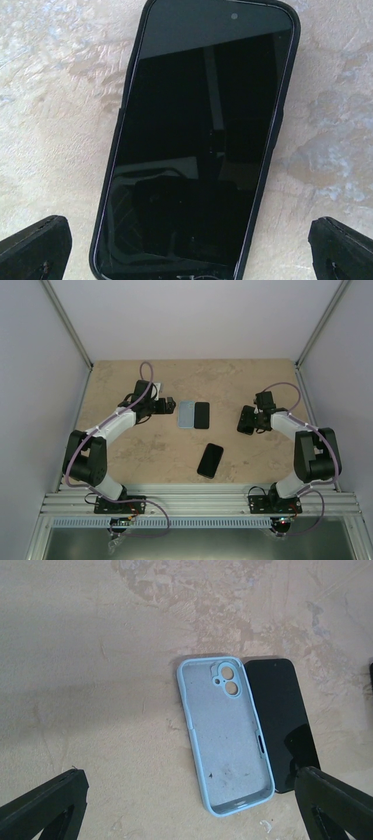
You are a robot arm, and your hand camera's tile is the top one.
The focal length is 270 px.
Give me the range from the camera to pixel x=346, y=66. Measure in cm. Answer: Its depth is about 12.3 centimetres.
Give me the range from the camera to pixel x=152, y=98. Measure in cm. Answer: The camera is 12.9 centimetres from pixel x=152, y=98.
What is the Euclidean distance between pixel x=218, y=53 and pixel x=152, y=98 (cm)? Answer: Straight line: 3.7 centimetres.
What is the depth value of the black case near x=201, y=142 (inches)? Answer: Close to 4.9 inches.
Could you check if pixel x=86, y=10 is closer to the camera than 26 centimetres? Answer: Yes
